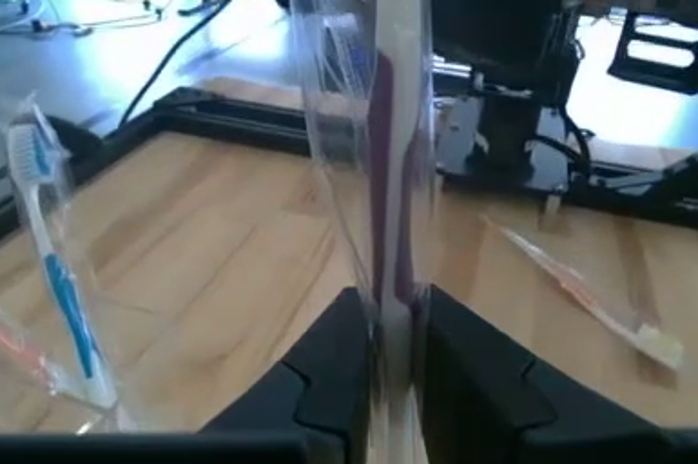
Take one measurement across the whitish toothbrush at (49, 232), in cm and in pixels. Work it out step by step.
Actual size: about 13.2 cm
Endpoints: (21, 123), (94, 402)
Apparent size = sqrt((94 - 21)^2 + (402 - 123)^2) = 288 px
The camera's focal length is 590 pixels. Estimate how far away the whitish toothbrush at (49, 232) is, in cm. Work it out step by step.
Distance = focal length * actual size / apparent size = 590 * 13.2 / 288 = 27.0 cm
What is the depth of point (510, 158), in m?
0.557
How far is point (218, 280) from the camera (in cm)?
42.9
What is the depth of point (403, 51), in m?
0.076
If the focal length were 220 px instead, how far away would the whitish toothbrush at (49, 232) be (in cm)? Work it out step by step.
Distance = focal length * actual size / apparent size = 220 * 13.2 / 288 = 10.1 cm
